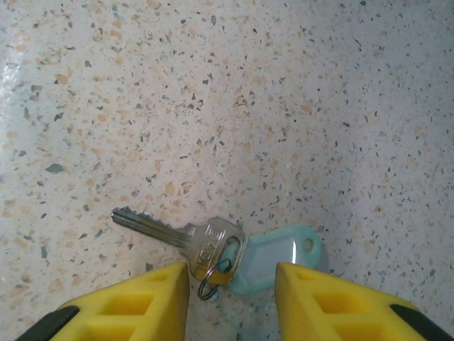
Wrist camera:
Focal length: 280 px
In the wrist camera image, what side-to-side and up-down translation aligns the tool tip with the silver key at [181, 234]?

To center the silver key at [181, 234] on the tool axis, the gripper moves 0.020 meters to the left and 0.003 meters up.

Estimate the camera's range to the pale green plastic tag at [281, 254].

Along the camera's viewing axis, the pale green plastic tag at [281, 254] is 0.122 meters out.

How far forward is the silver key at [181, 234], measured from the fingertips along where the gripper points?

The remaining forward travel before the fingers are even with the silver key at [181, 234] is 0.019 meters.

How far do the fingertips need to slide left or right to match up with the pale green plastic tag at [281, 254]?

In the left-right direction, the pale green plastic tag at [281, 254] is displaced from the claw by 0.022 meters to the right.

